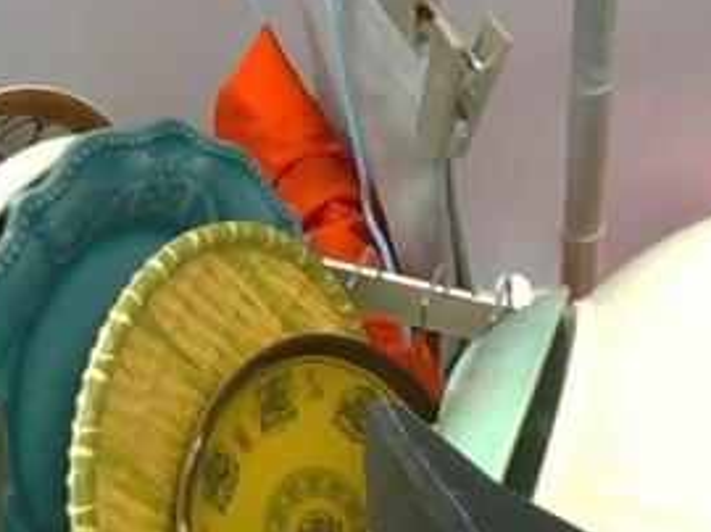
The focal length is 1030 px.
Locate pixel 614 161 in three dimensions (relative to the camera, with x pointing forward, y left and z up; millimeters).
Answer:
(864, -205, 83)

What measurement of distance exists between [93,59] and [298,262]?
18.36 inches

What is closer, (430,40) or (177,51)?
(430,40)

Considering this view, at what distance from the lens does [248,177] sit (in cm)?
40.0

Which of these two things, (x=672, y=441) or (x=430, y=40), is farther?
(x=430, y=40)

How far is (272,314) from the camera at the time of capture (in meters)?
0.394

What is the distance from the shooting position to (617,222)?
2.985ft

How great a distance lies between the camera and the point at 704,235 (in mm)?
294

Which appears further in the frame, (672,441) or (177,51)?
(177,51)

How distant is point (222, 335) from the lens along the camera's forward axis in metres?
0.371

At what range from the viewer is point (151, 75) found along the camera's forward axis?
805mm

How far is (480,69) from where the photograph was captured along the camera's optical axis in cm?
38.3

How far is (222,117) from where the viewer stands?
2.071 ft

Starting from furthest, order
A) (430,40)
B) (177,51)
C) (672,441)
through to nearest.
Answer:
1. (177,51)
2. (430,40)
3. (672,441)

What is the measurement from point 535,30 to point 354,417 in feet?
1.483

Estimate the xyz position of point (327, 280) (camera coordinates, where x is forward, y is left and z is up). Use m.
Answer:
(0.411, 0.012, -0.006)

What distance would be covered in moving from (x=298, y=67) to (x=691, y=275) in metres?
0.404

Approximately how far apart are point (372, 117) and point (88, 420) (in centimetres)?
25.4

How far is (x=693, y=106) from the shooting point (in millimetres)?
826

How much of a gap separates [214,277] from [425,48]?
0.138 metres

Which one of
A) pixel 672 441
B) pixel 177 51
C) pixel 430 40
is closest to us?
pixel 672 441

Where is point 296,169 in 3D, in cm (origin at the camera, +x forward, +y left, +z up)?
(58.3, 3.5, 5.4)

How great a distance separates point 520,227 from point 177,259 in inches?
24.14
